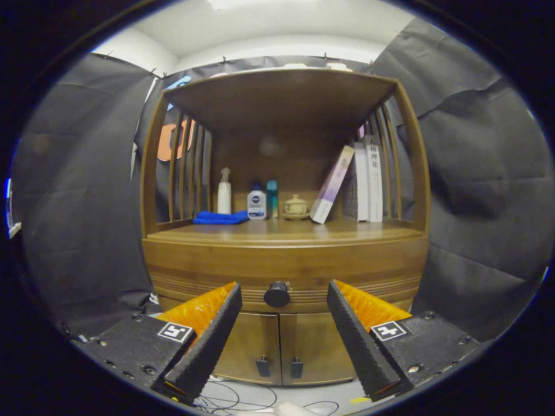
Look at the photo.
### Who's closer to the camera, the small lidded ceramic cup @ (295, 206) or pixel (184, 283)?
Pixel (184, 283), by the look of it.

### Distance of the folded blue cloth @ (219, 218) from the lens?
507 mm, roughly.

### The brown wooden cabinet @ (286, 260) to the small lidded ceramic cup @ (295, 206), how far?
About 299 mm, straight-line.

